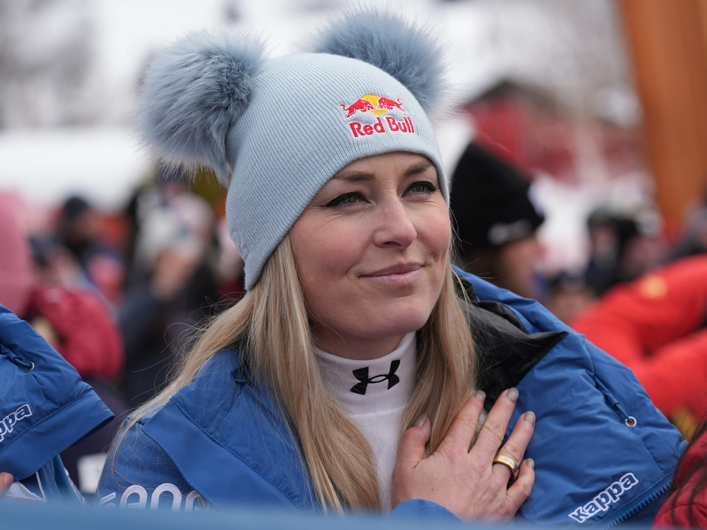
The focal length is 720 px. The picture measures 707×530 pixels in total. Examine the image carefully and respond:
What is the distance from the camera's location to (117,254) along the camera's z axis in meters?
7.11

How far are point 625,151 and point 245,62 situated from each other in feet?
48.1

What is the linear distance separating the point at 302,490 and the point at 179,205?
212 inches

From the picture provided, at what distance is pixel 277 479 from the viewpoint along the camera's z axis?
1543mm

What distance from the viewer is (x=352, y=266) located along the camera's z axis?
1.63 meters

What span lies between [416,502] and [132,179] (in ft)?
31.0

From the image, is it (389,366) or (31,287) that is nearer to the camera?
(389,366)

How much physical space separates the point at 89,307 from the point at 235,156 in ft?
3.86

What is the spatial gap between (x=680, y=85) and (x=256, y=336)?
1227cm

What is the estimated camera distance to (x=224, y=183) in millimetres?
2018

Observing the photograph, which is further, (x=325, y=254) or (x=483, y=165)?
(x=483, y=165)

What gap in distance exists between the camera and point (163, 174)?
194 centimetres

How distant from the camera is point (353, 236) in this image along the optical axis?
1.61 m

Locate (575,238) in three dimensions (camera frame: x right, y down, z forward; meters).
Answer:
(4.06, -0.49, 13.06)

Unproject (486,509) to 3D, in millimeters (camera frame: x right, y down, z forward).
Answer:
(290, 532, 1556)

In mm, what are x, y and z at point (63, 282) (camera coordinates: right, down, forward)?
(-1491, 88, 3692)

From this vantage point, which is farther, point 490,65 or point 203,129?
point 490,65

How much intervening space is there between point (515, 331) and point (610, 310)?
162 centimetres

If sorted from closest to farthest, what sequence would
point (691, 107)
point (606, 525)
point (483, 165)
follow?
1. point (606, 525)
2. point (483, 165)
3. point (691, 107)

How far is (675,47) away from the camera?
11955mm

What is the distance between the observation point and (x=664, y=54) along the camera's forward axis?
12.0 metres

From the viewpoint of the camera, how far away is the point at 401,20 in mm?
1977

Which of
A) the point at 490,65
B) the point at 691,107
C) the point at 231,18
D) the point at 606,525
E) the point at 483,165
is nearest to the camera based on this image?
the point at 606,525
